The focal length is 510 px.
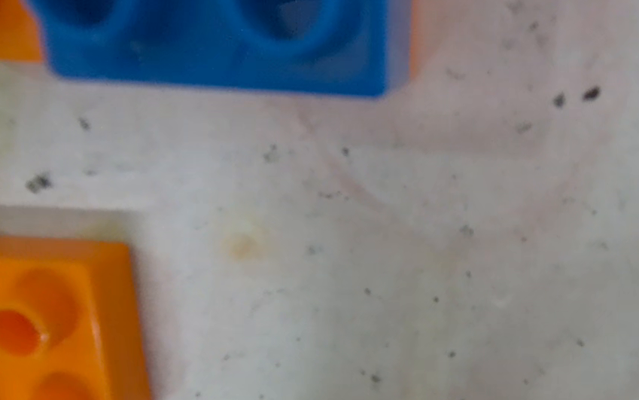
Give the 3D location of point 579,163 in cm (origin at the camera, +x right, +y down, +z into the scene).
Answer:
(3.9, -0.5, 7.0)

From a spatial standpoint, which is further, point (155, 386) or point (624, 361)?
point (155, 386)

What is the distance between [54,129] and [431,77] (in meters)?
0.06

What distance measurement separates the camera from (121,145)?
9.0cm

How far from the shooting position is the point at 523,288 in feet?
0.26

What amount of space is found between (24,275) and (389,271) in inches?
2.07

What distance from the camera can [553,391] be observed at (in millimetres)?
81

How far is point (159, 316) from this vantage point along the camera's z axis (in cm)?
9.6

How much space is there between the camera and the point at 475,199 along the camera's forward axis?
76 mm

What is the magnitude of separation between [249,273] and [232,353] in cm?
1.5

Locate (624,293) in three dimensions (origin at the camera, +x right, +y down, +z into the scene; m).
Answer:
(0.050, 0.014, 0.073)

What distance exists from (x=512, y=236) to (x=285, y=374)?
46mm

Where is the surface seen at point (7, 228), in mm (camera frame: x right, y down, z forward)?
(-48, 5, 100)

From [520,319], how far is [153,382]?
6.6cm

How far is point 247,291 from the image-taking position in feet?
0.30

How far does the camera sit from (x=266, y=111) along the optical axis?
82 mm

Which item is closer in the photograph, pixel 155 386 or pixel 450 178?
pixel 450 178

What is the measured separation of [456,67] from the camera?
7.2cm

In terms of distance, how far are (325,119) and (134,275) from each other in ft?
0.14

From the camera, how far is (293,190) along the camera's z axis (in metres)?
0.08
